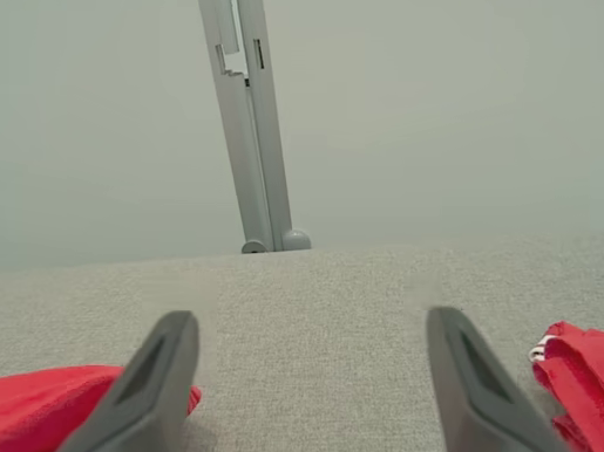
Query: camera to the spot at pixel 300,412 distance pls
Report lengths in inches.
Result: 12.3
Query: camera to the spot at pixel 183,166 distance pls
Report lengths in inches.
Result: 31.0
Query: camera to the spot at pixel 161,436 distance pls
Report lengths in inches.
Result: 3.2
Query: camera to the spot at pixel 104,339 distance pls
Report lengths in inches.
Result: 15.7
